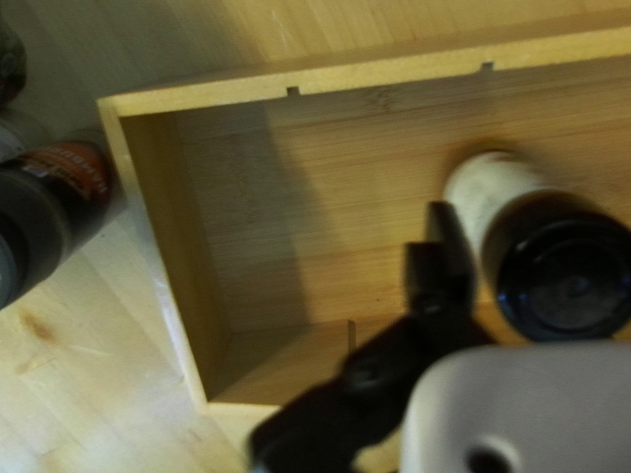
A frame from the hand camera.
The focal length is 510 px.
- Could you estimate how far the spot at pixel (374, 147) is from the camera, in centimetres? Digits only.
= 24.5
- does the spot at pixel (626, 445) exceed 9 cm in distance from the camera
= No.
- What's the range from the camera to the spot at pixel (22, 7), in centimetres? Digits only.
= 23.7
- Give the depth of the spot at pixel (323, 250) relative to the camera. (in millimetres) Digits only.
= 268
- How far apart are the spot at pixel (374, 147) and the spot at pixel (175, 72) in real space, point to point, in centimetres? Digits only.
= 10.1
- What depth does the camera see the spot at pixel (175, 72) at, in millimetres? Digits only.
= 245
